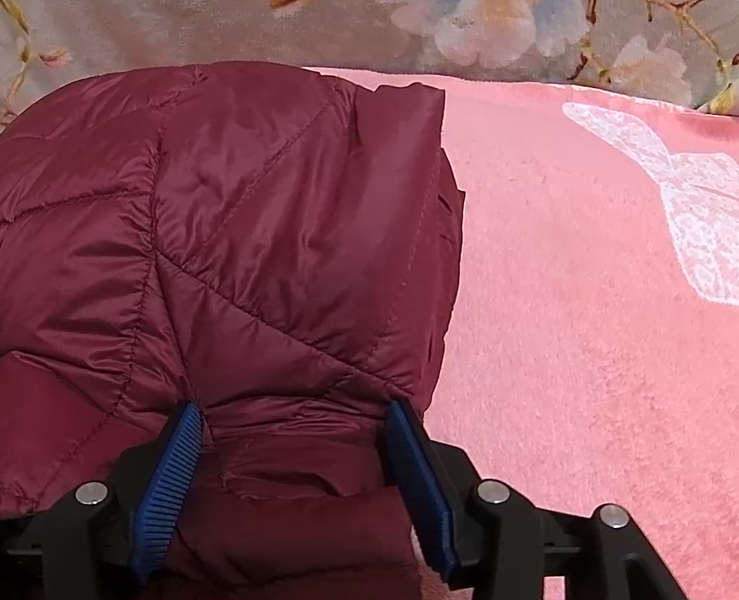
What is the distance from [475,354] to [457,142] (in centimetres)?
16.4

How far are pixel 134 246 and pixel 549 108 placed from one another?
37.5 cm

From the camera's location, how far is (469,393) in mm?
155

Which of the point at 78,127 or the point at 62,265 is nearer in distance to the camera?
the point at 62,265

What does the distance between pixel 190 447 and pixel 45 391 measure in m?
0.052

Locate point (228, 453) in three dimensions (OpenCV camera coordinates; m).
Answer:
(-0.037, 0.042, 0.108)

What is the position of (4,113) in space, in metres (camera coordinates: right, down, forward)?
(-0.425, -0.230, 0.343)

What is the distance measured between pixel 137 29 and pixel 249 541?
1.354ft

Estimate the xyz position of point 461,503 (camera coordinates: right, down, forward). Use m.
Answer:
(0.019, 0.039, 0.076)

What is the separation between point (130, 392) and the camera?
10.7 cm

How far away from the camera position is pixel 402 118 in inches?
5.39

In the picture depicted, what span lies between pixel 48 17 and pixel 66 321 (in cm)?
38.2

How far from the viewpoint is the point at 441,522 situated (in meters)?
0.072

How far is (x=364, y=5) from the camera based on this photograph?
317 millimetres

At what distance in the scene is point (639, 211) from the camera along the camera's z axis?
9.39 inches

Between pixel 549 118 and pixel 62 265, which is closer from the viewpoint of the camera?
pixel 62 265

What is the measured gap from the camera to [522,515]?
69 millimetres

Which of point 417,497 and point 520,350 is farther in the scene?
point 520,350

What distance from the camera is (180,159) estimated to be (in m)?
0.115

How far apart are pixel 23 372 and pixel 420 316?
0.124 meters

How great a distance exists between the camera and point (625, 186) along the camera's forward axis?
0.259 meters

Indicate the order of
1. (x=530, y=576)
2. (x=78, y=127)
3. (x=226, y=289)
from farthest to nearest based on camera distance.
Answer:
(x=78, y=127) > (x=226, y=289) > (x=530, y=576)

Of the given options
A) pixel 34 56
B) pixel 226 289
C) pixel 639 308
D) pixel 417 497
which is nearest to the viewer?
pixel 417 497
